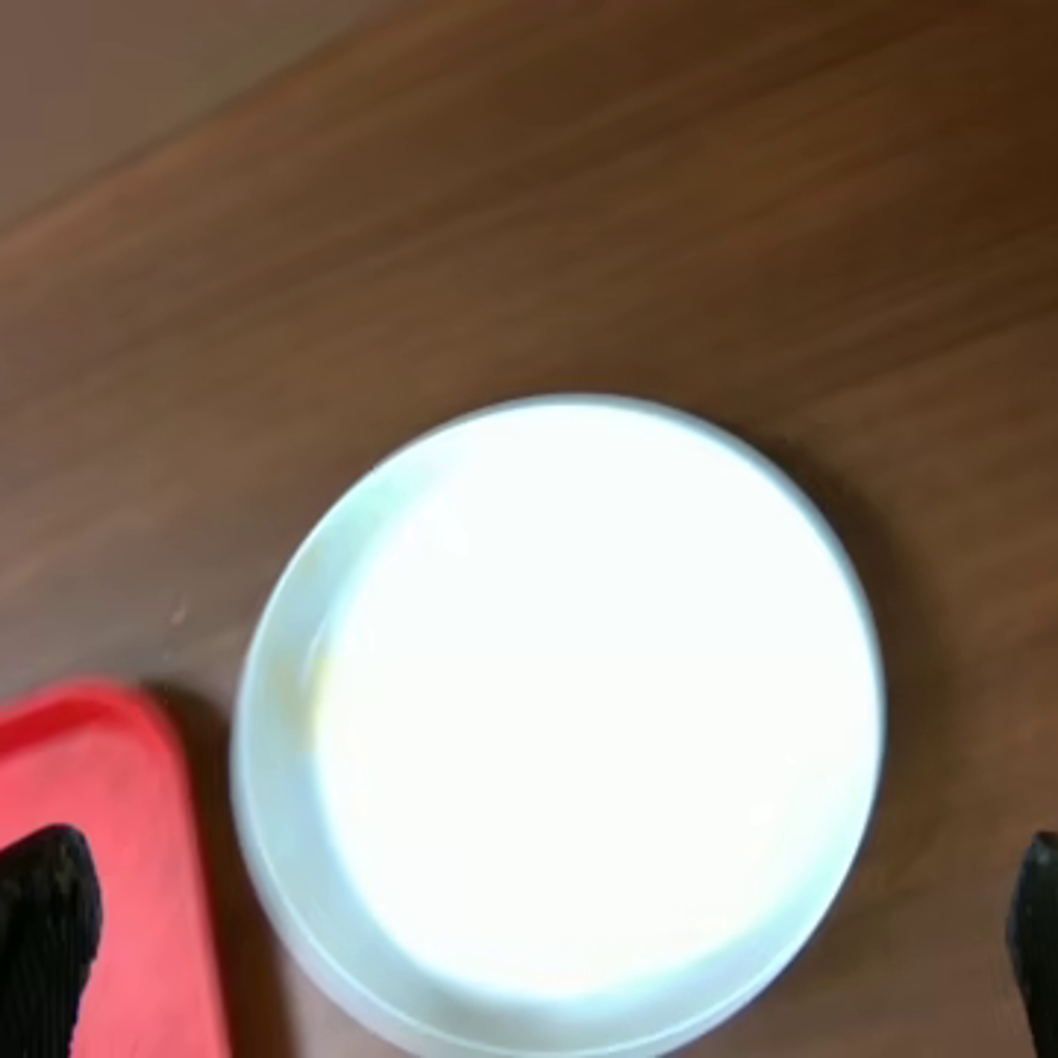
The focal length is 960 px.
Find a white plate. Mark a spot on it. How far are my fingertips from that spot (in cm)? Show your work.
Where the fingertips would meet: at (550, 875), depth ≈ 9.5 cm
White plate: at (556, 709), depth ≈ 28.5 cm
Forward = object depth - fingertip depth = 28.5 - 9.5 = 19.0 cm
Right of the fingertips ≈ 0.1 cm
Down from the fingertips ≈ 2.0 cm
Straight-line distance = √(forward² + right² + down²) = √(19.0² + 0.1² + 2.0²) = 19.1 cm
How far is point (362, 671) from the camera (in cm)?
30.2
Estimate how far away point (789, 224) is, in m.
0.32
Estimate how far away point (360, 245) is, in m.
0.37
